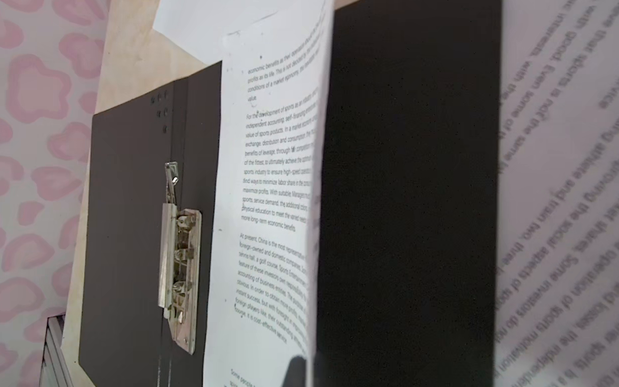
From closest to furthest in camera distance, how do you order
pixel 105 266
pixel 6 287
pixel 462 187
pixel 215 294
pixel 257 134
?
pixel 462 187 < pixel 257 134 < pixel 215 294 < pixel 105 266 < pixel 6 287

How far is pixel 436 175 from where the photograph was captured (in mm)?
133

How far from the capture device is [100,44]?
0.515 metres

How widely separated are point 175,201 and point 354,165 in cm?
16.1

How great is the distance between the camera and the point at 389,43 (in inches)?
5.89

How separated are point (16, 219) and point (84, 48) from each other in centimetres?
26.3

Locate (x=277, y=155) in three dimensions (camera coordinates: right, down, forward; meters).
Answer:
(-0.018, -0.021, 0.194)

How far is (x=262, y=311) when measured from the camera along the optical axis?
0.198 meters

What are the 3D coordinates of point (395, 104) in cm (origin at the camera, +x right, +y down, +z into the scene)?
(3.7, -3.7, 14.7)

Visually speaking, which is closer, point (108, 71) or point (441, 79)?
point (441, 79)

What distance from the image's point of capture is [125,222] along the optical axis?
0.351 m

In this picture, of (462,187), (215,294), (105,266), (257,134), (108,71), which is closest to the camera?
(462,187)

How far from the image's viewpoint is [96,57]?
20.32 inches

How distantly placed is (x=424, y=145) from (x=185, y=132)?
0.663 feet

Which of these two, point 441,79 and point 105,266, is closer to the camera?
point 441,79

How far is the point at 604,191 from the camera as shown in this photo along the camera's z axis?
10.1cm

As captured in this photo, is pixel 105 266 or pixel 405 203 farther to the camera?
pixel 105 266

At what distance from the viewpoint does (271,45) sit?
0.671 feet

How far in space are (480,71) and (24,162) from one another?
2.002 ft

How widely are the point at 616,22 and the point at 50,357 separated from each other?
2.435ft

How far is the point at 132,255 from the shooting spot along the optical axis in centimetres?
33.5

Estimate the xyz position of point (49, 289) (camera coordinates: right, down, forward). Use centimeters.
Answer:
(-43.5, 14.9, 56.5)

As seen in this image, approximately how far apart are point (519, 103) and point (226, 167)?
173mm
